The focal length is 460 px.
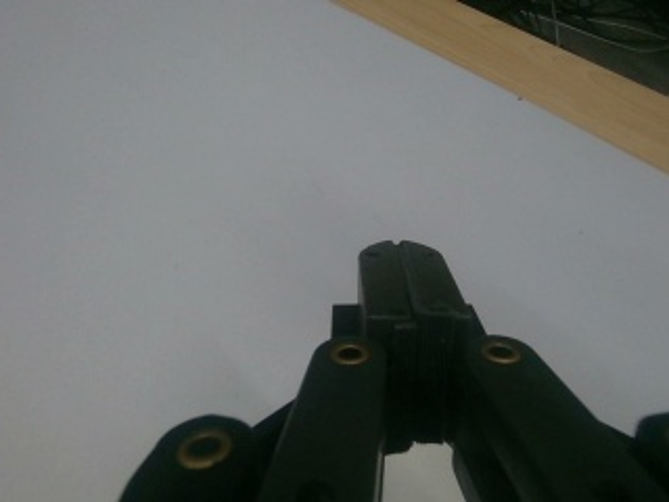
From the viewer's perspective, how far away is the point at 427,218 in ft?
0.730

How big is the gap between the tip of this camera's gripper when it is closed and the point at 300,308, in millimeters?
90

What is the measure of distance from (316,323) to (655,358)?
0.140 meters

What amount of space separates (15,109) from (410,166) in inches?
9.16

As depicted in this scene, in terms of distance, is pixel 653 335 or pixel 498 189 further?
pixel 498 189

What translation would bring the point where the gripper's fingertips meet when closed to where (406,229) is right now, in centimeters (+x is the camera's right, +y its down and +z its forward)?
(2.3, -1.7, 10.8)

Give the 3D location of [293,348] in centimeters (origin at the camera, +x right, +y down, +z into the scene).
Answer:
(-1.6, 4.0, 18.6)

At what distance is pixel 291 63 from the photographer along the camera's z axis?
0.962 ft

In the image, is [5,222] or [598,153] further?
[598,153]

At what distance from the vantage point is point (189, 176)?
0.784ft

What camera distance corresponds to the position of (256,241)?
0.216 metres

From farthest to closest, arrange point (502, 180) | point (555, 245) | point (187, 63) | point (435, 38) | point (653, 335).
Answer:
1. point (435, 38)
2. point (187, 63)
3. point (502, 180)
4. point (555, 245)
5. point (653, 335)

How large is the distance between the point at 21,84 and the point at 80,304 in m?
0.173

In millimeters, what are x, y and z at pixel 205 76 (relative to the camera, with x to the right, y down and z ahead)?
(-80, -109, 286)

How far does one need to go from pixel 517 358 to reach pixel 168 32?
331 millimetres

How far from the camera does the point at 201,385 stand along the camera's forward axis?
7.01 inches

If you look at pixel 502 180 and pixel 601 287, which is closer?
pixel 601 287

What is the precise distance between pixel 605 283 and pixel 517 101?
0.411 feet

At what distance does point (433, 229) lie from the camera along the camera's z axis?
0.219 metres

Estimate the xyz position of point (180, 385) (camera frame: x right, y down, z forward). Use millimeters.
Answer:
(-60, 53, 178)

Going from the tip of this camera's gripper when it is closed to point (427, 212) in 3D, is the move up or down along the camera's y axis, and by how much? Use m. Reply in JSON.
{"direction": "up", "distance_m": 0.026}

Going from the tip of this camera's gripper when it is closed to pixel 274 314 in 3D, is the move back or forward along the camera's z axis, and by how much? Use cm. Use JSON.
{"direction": "forward", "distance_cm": 8.2}

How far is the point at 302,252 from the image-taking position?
8.36 inches

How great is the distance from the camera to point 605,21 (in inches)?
61.03

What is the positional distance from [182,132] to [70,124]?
6.6cm

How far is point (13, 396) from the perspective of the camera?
17.7 cm

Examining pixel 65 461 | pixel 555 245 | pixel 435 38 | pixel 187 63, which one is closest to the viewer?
pixel 65 461
